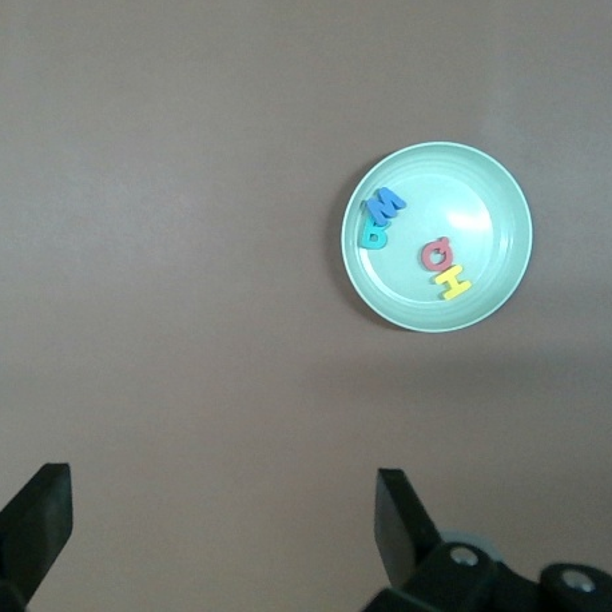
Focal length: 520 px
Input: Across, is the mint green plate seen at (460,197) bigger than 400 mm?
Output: No.
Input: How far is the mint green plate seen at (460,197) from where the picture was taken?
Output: The mint green plate seen at (460,197) sits about 0.561 m away.
